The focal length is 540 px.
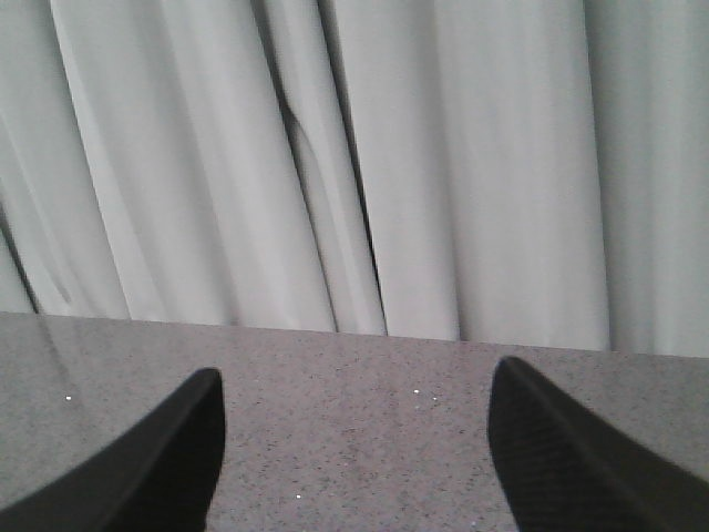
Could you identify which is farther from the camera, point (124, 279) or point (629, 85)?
point (124, 279)

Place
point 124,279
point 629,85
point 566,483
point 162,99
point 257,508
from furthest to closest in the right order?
point 124,279 → point 162,99 → point 629,85 → point 257,508 → point 566,483

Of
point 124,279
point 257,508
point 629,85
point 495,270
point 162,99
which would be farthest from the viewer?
point 124,279

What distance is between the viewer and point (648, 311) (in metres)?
0.590

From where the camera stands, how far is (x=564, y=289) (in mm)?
600

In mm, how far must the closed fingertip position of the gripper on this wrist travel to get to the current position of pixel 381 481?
401

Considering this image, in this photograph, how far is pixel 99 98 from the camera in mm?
725

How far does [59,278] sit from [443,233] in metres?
0.673

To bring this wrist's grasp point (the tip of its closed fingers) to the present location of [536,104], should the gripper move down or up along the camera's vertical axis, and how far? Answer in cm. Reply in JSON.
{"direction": "up", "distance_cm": 18.1}

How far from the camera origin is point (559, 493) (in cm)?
8.2

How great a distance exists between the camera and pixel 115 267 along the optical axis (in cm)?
87.9

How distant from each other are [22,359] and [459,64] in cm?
75.6

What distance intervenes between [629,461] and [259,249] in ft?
2.302

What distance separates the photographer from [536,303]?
62.8cm

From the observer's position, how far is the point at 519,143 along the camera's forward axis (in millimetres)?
574

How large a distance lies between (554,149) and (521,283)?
16.2cm

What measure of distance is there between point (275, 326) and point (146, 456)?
2.379 feet

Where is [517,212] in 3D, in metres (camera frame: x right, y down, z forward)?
(0.176, -0.047, 0.602)

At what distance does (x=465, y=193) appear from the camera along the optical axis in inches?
24.77

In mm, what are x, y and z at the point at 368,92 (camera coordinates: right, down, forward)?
(11, -177, 595)

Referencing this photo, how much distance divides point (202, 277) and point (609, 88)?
22.97 inches

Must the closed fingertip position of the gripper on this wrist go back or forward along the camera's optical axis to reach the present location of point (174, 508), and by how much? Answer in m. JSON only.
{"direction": "back", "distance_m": 0.034}

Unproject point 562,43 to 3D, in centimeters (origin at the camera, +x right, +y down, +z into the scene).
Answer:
(19.1, -19.8, 51.5)

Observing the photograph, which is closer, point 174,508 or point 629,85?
point 174,508

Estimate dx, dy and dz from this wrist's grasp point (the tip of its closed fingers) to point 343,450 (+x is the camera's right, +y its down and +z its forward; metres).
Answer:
(-0.015, 0.158, 0.409)

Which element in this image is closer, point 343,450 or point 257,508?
point 257,508

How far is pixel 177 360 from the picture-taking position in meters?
0.747
